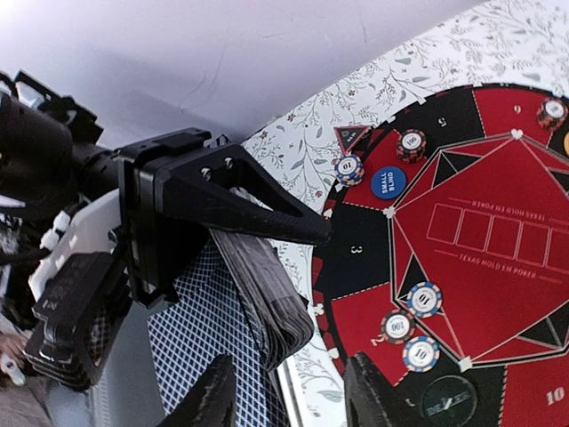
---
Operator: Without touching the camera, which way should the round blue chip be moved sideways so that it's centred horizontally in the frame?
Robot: left
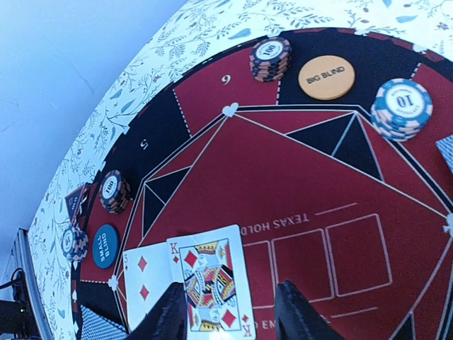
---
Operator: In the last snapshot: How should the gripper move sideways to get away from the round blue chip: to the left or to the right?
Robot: right
